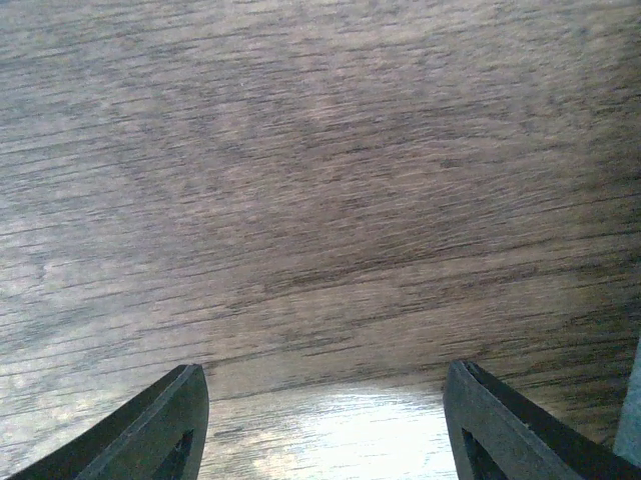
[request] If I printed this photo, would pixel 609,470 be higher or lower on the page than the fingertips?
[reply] lower
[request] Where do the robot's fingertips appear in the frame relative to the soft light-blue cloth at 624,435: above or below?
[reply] above
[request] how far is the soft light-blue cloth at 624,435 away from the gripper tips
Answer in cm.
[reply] 7.5
